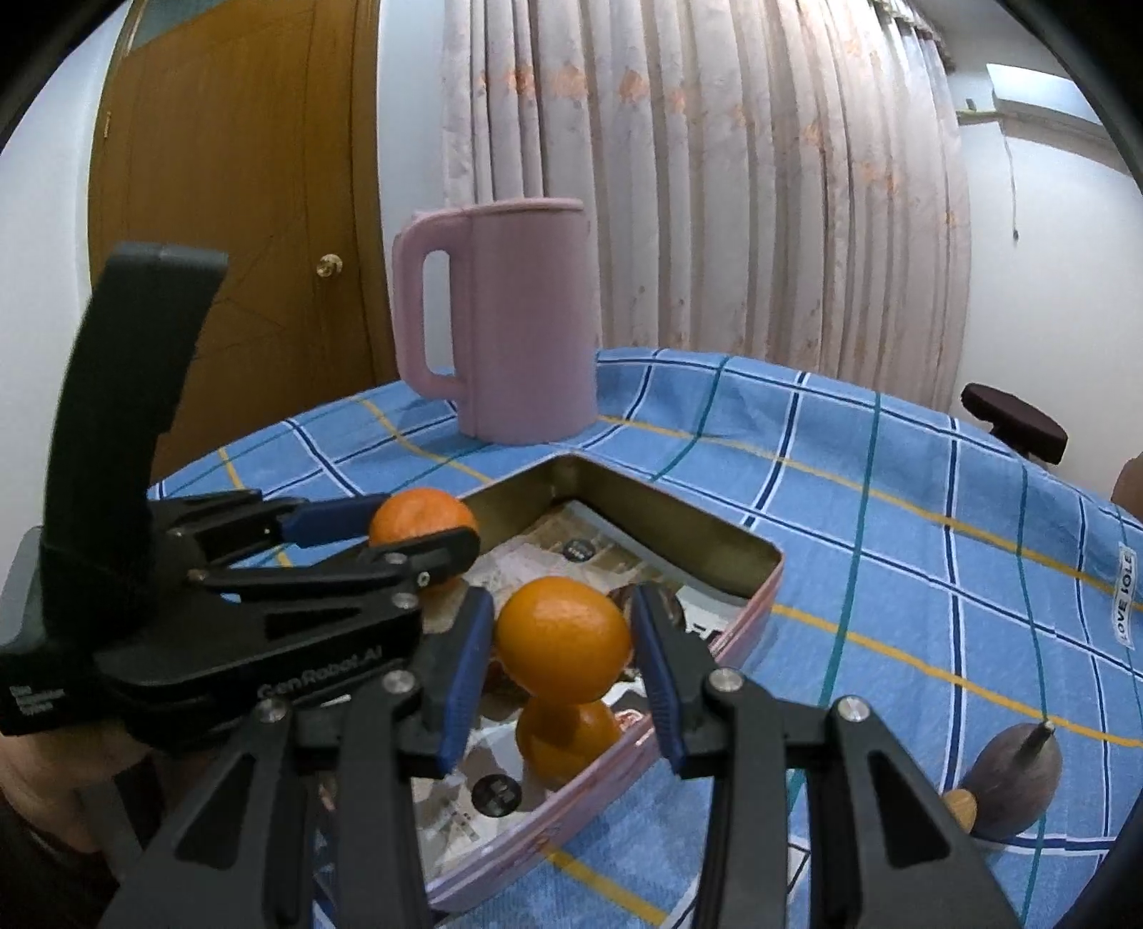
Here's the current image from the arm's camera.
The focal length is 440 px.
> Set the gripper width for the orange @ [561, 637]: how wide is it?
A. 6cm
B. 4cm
B.
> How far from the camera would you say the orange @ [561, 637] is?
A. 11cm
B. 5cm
A.
